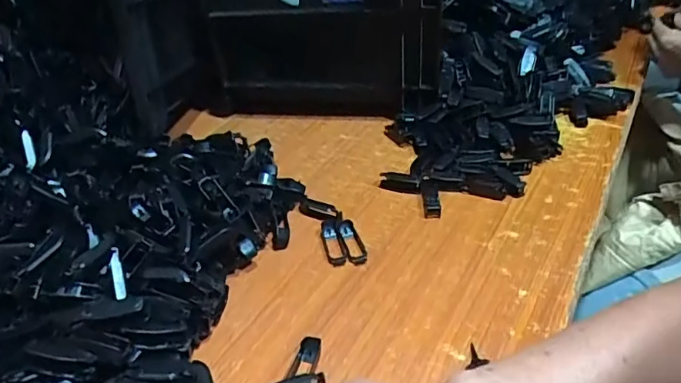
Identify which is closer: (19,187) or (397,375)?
(397,375)

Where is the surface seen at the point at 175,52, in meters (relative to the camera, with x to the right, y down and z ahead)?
(-0.207, -0.175, 0.649)

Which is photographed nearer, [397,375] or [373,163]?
[397,375]

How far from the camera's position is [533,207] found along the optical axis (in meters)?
0.54

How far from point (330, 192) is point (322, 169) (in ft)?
0.17

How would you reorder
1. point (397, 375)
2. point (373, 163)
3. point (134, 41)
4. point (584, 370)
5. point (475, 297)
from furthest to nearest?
point (373, 163) → point (134, 41) → point (475, 297) → point (397, 375) → point (584, 370)

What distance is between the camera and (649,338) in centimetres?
31.5

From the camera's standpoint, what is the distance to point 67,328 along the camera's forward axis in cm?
38.9

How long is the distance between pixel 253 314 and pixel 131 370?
11.3cm

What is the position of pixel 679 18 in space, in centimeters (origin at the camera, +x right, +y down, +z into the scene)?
(44.4, -22.7, 67.8)

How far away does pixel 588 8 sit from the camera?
0.81 meters

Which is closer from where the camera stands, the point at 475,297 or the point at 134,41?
the point at 475,297

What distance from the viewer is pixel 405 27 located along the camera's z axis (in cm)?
62.8

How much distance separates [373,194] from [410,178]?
0.05 m

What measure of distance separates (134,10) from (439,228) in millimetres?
396

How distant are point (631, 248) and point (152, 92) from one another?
0.62 metres

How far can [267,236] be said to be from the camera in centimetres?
53.0

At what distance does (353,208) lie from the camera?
563 mm

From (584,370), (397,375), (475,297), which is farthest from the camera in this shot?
(475,297)

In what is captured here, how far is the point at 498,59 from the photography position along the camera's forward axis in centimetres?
63.4

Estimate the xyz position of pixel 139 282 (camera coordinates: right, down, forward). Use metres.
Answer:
(-0.166, 0.076, 0.429)

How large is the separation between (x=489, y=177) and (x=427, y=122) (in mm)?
109

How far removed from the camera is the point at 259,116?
0.75 meters
